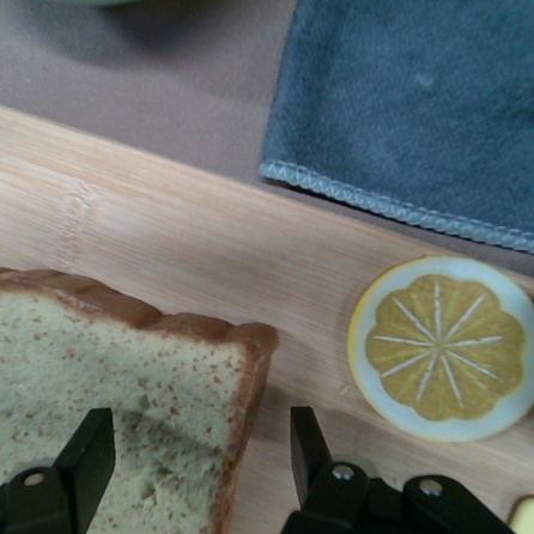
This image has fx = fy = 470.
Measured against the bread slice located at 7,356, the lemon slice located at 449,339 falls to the right in the image.
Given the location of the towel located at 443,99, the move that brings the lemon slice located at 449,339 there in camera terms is 0.0 cm to the left, 7.5 cm up and 0.4 cm forward.
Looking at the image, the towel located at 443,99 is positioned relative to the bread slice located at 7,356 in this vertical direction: up.
